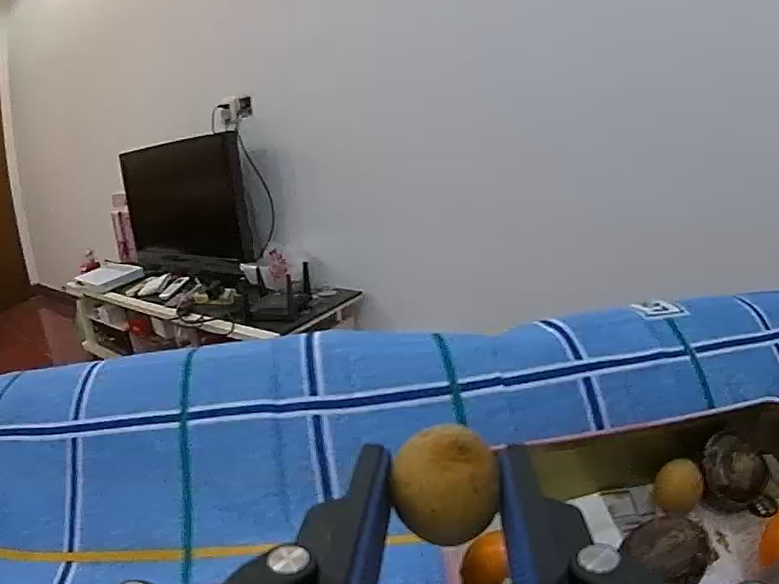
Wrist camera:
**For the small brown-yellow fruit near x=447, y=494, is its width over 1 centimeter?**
Yes.

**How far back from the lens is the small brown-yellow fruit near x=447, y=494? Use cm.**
Roughly 10.5 centimeters.

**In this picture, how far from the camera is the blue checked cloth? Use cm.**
Roughly 25.2 centimeters.

